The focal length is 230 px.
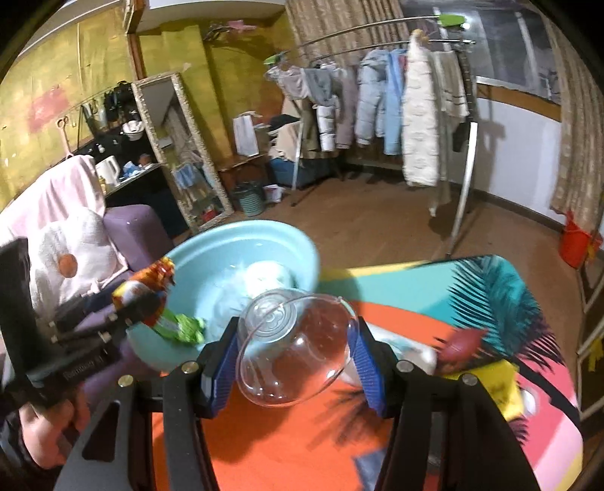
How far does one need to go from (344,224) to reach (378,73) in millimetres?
1060

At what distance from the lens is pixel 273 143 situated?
210.9 cm

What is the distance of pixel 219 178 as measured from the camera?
6.223 feet

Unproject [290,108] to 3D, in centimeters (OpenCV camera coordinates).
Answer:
(-7.6, -170.9, 217.7)

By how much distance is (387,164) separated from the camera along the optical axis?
1.995 m

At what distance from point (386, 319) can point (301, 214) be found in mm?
1538

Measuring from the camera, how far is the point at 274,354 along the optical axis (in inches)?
4.65

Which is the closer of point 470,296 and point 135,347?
point 135,347

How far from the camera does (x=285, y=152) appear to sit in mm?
1880

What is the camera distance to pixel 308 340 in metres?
0.121

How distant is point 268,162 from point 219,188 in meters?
0.531

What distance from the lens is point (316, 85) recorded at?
1088 mm

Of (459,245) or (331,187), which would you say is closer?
(459,245)

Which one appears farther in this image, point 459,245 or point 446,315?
point 459,245

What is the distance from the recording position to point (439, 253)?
3.661ft

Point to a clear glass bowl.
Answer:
(298, 348)

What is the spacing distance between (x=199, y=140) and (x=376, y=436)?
7.050 feet

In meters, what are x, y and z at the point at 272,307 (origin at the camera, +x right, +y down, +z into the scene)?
(-0.014, 0.025, 0.124)
